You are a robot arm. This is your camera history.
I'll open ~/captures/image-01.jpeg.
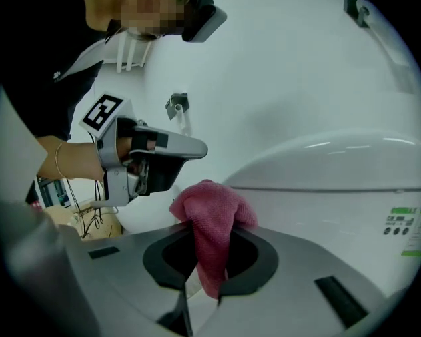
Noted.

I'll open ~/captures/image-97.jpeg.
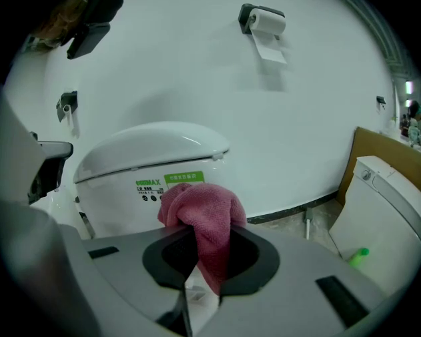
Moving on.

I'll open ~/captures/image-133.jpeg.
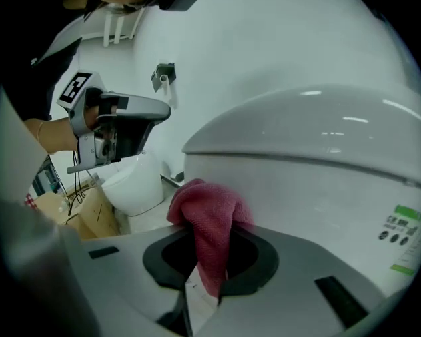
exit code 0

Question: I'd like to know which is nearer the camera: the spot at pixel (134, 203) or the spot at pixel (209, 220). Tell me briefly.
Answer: The nearer one is the spot at pixel (209, 220).

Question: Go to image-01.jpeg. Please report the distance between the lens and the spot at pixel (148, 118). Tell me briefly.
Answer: I'd estimate 1431 mm.

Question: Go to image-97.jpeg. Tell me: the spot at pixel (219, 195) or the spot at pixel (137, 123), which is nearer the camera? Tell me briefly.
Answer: Pretty sure it's the spot at pixel (219, 195).

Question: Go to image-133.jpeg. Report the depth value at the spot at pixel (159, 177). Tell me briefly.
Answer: 986 mm, roughly.

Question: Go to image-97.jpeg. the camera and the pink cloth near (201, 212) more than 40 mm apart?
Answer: Yes.

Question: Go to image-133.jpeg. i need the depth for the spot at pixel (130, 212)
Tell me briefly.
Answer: It's 841 mm away.

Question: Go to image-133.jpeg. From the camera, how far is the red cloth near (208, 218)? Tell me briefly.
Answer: Maybe 82 mm.

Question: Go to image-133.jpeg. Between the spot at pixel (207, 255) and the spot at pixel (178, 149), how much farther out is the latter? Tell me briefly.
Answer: Something like 722 mm.

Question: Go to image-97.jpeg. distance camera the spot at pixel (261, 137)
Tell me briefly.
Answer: Approximately 375 mm.

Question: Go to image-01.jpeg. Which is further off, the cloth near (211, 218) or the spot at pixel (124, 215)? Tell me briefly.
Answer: The spot at pixel (124, 215) sits farther back.

